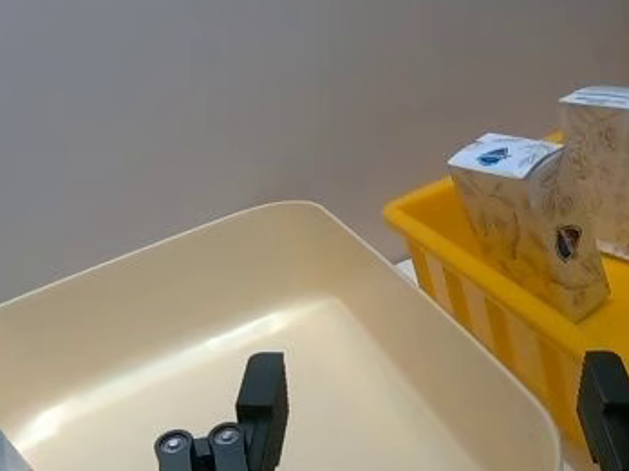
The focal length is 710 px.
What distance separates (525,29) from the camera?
50.3 centimetres

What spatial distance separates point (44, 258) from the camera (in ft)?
1.53

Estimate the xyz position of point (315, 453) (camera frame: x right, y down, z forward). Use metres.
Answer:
(0.001, 0.111, 0.361)

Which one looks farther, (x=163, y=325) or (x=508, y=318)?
(x=163, y=325)

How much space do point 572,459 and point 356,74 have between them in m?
0.29

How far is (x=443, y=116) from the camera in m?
0.51

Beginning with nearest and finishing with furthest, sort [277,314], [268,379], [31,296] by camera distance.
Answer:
[268,379]
[31,296]
[277,314]

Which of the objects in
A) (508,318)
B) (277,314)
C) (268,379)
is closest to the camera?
(268,379)

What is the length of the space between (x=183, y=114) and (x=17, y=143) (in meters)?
0.10

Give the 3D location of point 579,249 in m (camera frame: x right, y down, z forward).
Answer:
(0.139, 0.008, 0.360)

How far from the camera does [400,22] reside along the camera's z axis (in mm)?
478

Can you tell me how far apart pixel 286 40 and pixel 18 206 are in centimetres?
19.2

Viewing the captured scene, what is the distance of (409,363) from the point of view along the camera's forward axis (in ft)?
1.18

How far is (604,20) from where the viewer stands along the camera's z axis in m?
0.52

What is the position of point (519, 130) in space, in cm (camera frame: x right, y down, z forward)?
(15.6, -8.0, 52.7)

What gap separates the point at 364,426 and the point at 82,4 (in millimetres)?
286

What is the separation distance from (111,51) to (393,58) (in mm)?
179

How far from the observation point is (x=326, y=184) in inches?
19.68

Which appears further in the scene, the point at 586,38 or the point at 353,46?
the point at 586,38

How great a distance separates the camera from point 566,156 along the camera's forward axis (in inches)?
13.54

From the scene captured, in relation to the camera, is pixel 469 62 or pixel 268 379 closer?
pixel 268 379

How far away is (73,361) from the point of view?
475 mm

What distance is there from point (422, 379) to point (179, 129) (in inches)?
8.89
